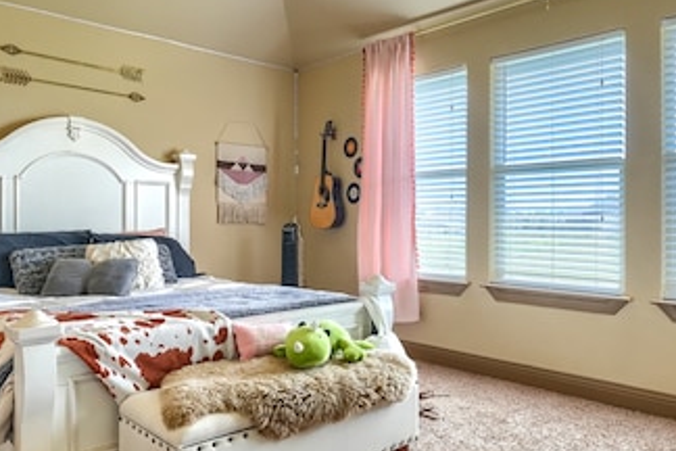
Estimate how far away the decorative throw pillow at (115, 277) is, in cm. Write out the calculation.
Endpoints: (87, 277), (137, 277)
True span: about 25.9 cm
Apparent span = 137 - 87 = 50 px
Focal length: about 550 px
Depth = focal length * true span / apparent span = 550 * 25.9 / 50 = 284.9 cm
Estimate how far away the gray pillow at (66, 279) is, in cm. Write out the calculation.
Endpoints: (40, 293), (91, 262)
True span: about 30.4 cm
Apparent span = sqrt((91 - 40)^2 + (293 - 262)^2) = 60 px
Depth = focal length * true span / apparent span = 550 * 30.4 / 60 = 278.7 cm
